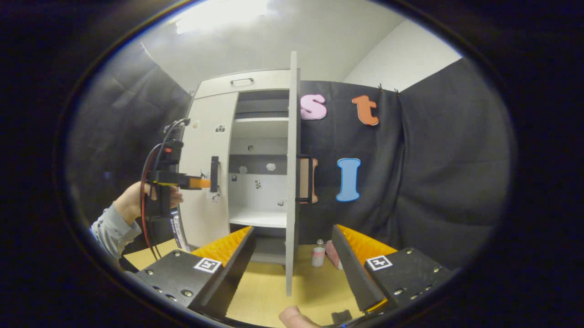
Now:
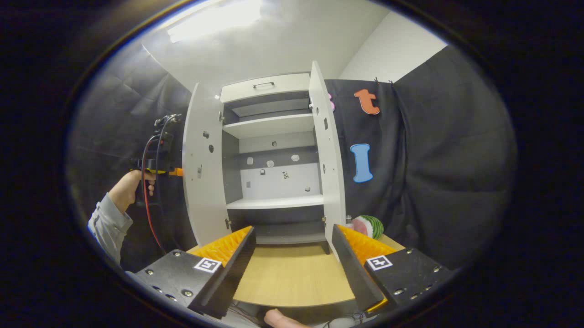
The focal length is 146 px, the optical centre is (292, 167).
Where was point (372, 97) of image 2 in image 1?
[372, 106]
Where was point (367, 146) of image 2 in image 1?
[357, 161]
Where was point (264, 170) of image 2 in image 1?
[236, 176]
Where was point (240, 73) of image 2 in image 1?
[240, 68]
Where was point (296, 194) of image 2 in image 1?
[268, 208]
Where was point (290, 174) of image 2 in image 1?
[263, 184]
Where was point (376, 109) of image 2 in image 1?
[374, 120]
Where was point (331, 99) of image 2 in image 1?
[324, 103]
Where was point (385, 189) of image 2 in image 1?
[371, 211]
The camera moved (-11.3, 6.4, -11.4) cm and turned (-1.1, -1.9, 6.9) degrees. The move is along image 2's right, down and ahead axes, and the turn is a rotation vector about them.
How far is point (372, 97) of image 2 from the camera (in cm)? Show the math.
Same point in image 1: (372, 106)
Lens distortion: too large to triangulate
Estimated depth ≈ 92.5 cm
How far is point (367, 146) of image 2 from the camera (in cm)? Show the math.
Same point in image 1: (357, 161)
Lens distortion: too large to triangulate
Estimated depth ≈ 96.0 cm
